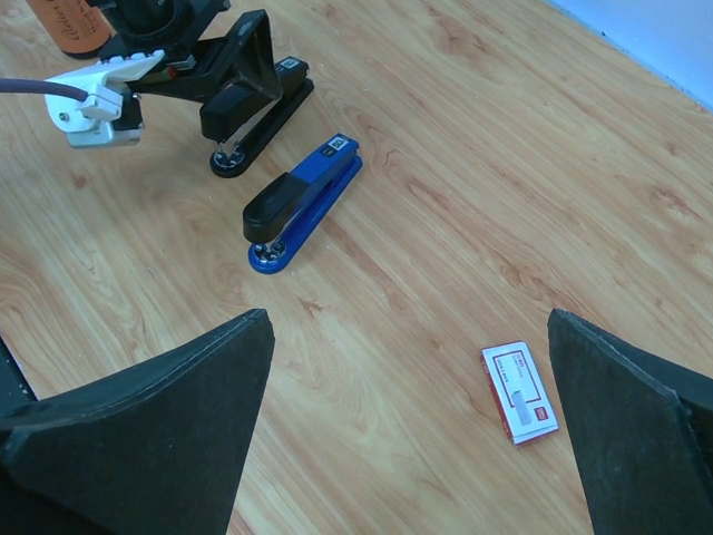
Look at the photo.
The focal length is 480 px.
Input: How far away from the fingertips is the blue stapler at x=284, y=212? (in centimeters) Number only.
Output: 26.6
